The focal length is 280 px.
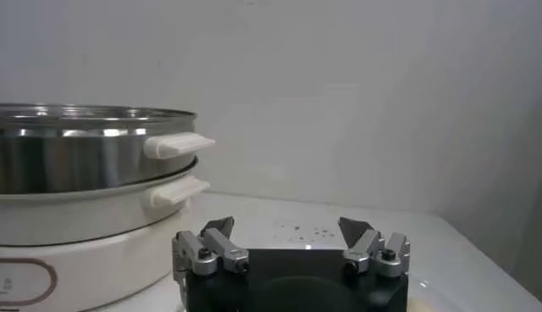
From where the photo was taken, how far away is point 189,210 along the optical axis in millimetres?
435

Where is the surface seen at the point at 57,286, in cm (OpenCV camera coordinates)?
(-22.9, 13.5, 29.4)

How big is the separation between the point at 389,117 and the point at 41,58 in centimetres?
90.7

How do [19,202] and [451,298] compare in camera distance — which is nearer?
[19,202]

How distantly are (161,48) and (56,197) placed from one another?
0.53m

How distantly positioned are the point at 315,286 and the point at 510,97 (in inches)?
26.94

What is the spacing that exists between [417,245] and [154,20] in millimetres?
767

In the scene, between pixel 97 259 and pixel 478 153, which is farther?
pixel 478 153

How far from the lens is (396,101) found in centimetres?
62.4

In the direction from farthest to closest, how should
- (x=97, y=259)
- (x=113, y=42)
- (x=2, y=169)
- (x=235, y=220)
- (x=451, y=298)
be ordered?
1. (x=113, y=42)
2. (x=235, y=220)
3. (x=451, y=298)
4. (x=97, y=259)
5. (x=2, y=169)

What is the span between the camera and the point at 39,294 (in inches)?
11.48

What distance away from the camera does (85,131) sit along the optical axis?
27.3 cm

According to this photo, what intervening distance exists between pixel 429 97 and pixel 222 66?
478 mm

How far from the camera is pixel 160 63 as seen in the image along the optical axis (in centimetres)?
69.7

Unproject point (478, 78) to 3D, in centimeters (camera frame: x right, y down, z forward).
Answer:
(43.4, -17.1, 58.9)

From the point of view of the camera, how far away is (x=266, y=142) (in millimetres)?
690

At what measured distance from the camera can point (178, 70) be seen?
69.3cm

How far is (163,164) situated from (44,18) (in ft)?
2.30

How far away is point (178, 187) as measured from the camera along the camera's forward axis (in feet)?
1.16

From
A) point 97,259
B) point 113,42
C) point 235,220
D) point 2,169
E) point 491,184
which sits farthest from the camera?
point 113,42

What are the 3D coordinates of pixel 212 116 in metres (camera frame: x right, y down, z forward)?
(-0.152, -0.106, 0.700)

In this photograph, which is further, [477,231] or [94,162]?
[477,231]

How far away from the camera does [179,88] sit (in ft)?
2.30
